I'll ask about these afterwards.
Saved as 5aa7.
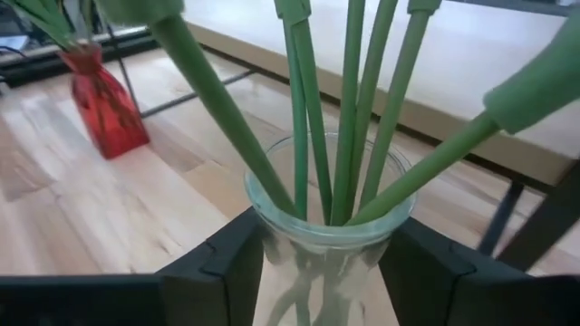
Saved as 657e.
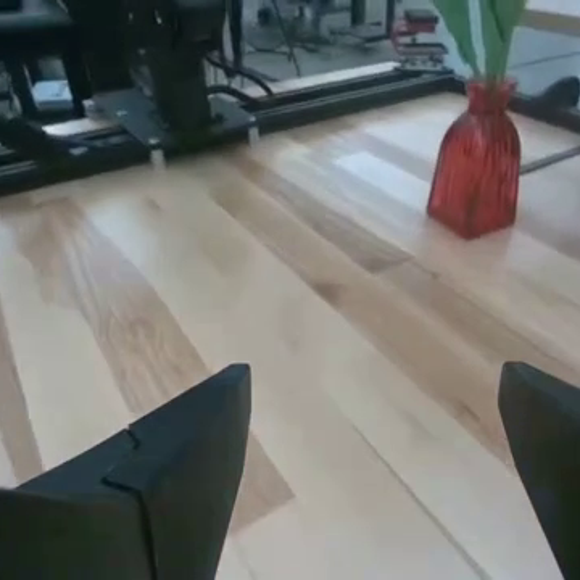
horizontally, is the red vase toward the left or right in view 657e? right
